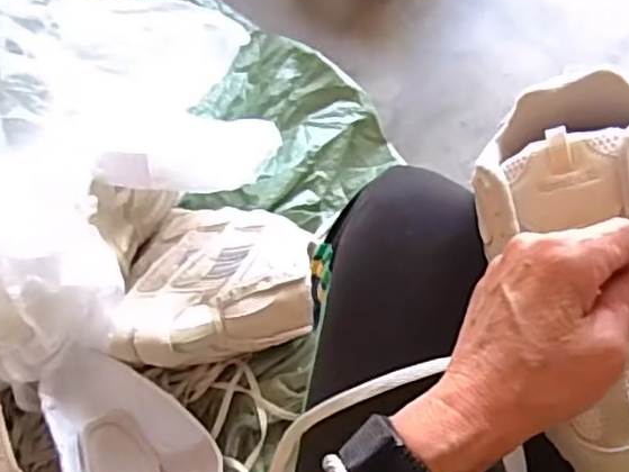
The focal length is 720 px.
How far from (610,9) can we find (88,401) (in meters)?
0.89

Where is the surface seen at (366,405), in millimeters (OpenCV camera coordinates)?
(28, 92, 385)

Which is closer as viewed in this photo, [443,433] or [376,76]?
[443,433]

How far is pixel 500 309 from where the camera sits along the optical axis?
272 mm

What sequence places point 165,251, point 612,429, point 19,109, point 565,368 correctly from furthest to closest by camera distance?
point 165,251 > point 19,109 > point 612,429 > point 565,368

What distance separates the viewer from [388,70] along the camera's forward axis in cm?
106.5

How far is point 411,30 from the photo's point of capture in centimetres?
109.8

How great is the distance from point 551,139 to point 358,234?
125 millimetres

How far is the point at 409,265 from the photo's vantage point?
42.3cm

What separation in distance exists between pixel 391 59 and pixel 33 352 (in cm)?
61.9

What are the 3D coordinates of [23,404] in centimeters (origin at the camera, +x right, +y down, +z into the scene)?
(-29.3, 17.6, 78.8)

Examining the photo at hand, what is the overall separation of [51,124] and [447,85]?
532 millimetres

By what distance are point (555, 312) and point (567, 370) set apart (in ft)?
0.07

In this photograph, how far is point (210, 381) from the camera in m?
0.89

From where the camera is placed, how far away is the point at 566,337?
25.7 cm

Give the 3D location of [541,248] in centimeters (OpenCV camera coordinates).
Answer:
(8.8, 0.5, 27.1)

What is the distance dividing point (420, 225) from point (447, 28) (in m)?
0.75

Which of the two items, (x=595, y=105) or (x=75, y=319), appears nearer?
(x=595, y=105)

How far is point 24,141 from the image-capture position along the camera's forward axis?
768 mm

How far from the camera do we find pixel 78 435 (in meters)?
0.81

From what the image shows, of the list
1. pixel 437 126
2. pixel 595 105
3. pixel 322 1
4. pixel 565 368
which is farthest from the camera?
pixel 322 1

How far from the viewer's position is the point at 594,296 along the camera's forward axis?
0.27 m

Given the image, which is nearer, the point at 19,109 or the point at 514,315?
the point at 514,315
